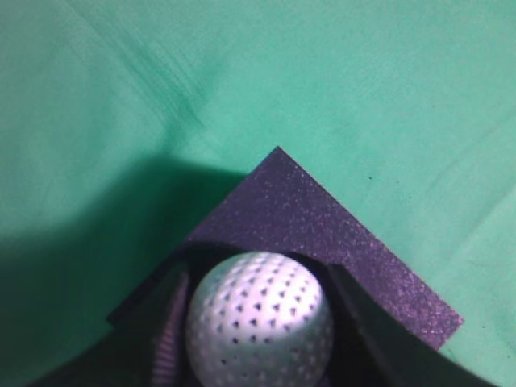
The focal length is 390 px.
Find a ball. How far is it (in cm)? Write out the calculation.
Location: (260, 325)
Edge pixels: (186, 319), (331, 319)
Size in the image = 331 - 186 = 145 px
Actual size ≈ 3.6 cm
Distance from the camera = focal length · actual size / size in the image = 390 · 3.6 / 145 = 9.7 cm
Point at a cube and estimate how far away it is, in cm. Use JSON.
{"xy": [322, 234], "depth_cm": 12.8}
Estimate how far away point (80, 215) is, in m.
0.227
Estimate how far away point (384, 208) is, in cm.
22.0
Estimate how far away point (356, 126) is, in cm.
22.9
